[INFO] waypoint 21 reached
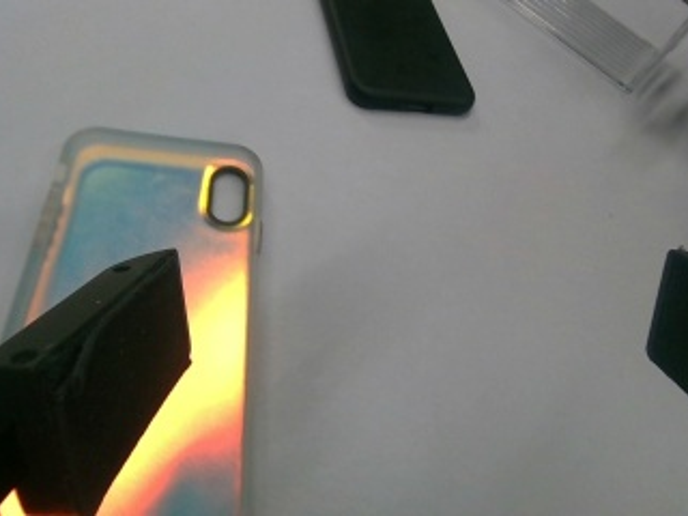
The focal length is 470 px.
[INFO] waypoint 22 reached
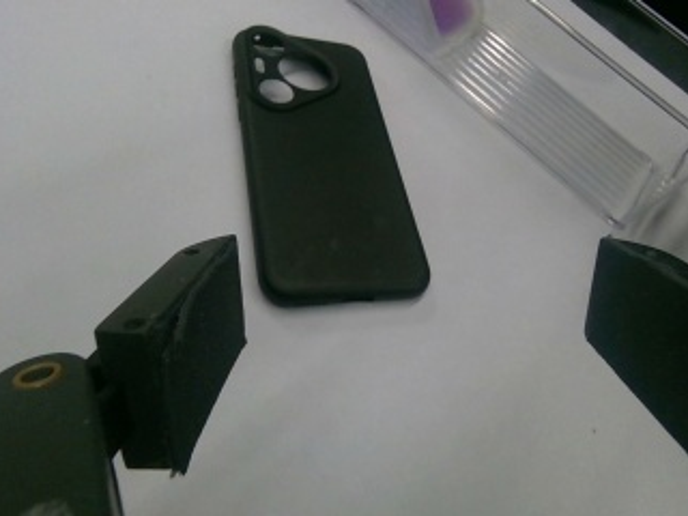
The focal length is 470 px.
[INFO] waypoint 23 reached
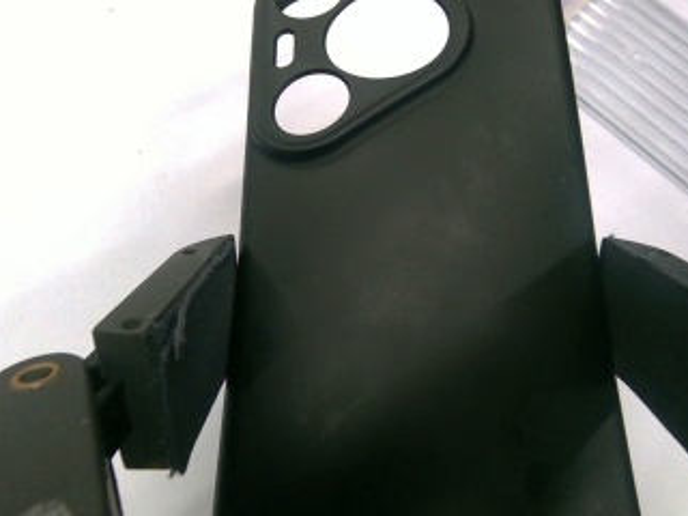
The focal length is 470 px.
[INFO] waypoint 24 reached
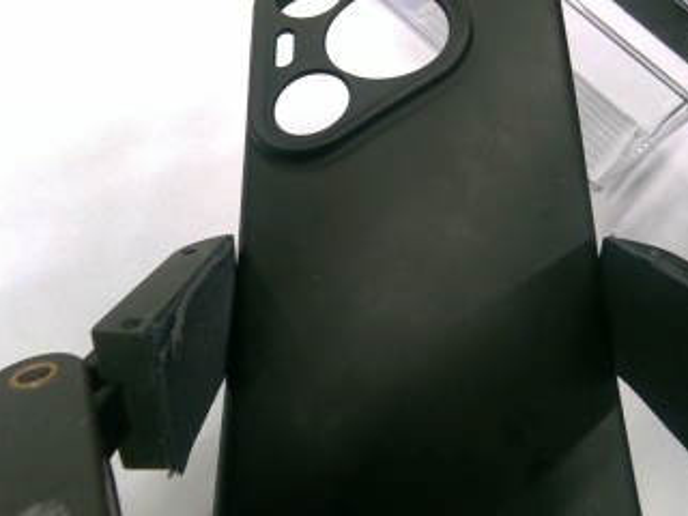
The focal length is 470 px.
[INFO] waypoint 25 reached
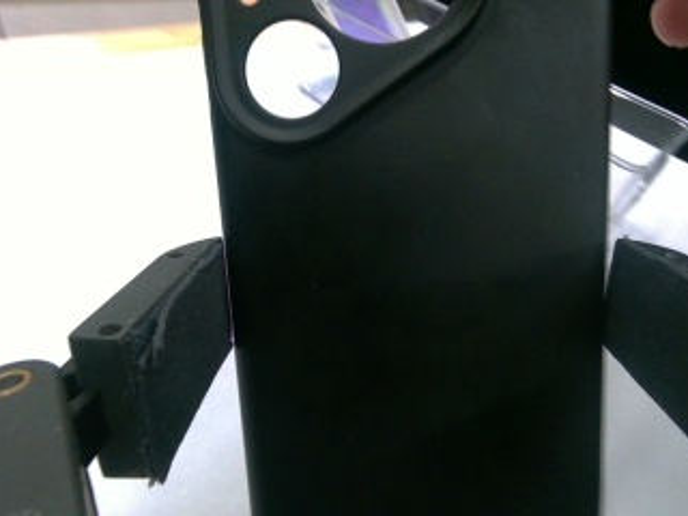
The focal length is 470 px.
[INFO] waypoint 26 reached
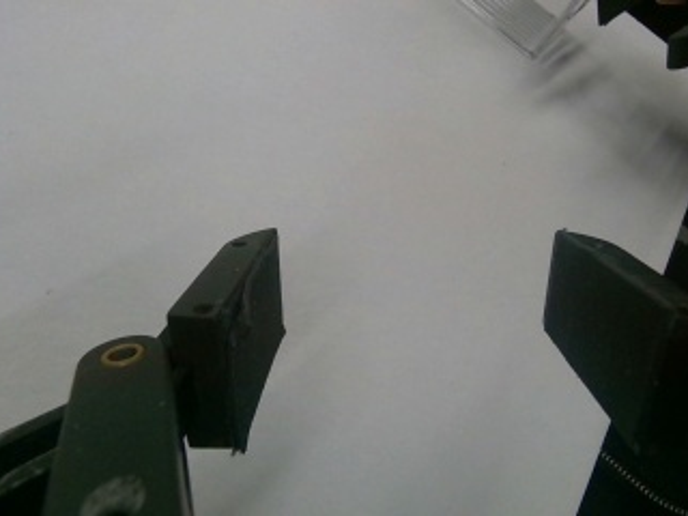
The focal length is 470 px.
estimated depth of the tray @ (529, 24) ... 369 millimeters.
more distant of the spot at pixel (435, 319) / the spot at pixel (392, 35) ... The spot at pixel (392, 35).
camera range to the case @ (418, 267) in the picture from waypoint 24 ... 82 millimeters.
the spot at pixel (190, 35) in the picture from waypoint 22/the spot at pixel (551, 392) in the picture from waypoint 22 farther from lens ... The spot at pixel (190, 35) in the picture from waypoint 22.
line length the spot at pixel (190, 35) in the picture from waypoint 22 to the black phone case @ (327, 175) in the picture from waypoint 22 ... 115 millimeters.
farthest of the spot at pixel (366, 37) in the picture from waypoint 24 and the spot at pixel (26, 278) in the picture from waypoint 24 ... The spot at pixel (366, 37) in the picture from waypoint 24.
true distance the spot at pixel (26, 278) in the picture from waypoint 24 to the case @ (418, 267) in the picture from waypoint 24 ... 148 millimeters.
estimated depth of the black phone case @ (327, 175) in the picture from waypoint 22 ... 220 millimeters.
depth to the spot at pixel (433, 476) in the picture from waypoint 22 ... 174 millimeters.
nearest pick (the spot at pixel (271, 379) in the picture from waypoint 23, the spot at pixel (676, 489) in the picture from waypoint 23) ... The spot at pixel (271, 379) in the picture from waypoint 23.
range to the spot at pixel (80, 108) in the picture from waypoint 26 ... 189 millimeters.
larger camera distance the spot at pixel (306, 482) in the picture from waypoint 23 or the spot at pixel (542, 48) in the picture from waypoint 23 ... The spot at pixel (542, 48) in the picture from waypoint 23.
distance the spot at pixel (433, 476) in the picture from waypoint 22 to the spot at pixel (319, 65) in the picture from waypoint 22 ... 215 millimeters.
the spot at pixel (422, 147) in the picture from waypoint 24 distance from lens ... 90 millimeters.
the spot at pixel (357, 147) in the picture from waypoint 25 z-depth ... 88 millimeters.
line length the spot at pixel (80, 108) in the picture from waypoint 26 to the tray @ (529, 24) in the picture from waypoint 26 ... 339 millimeters.
